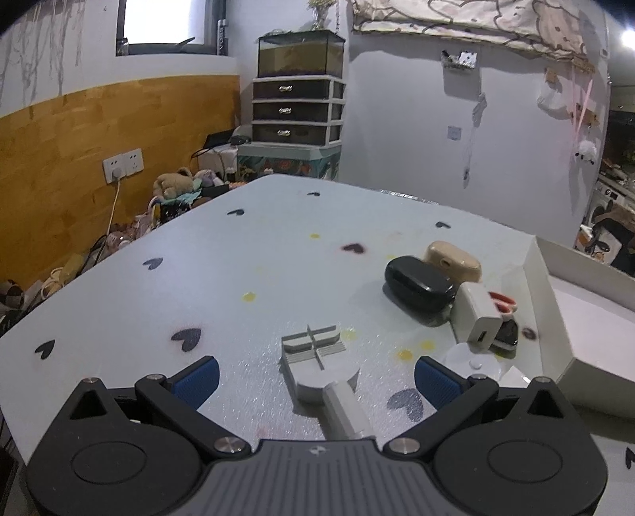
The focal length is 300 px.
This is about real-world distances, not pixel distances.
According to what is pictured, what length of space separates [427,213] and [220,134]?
107.3cm

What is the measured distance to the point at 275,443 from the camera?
0.200 feet

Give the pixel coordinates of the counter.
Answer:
[246,258]

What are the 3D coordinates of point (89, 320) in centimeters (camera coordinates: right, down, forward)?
(-24.5, 3.4, 24.9)

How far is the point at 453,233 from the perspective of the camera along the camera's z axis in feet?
1.465

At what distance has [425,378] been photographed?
12.6cm

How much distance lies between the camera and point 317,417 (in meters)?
0.191

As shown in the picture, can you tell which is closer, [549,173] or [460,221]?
[460,221]

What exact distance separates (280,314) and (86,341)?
0.668 feet

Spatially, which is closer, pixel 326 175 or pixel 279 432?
pixel 279 432

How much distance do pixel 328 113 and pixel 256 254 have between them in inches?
32.92

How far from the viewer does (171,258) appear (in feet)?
1.154

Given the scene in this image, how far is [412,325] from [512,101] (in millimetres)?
1121

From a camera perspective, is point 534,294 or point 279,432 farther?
point 534,294

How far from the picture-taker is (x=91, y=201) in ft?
2.411

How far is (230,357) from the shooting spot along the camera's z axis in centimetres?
23.1

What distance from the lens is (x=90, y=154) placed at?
66.9 centimetres

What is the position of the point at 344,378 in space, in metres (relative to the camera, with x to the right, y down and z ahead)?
(0.019, 0.061, 0.195)
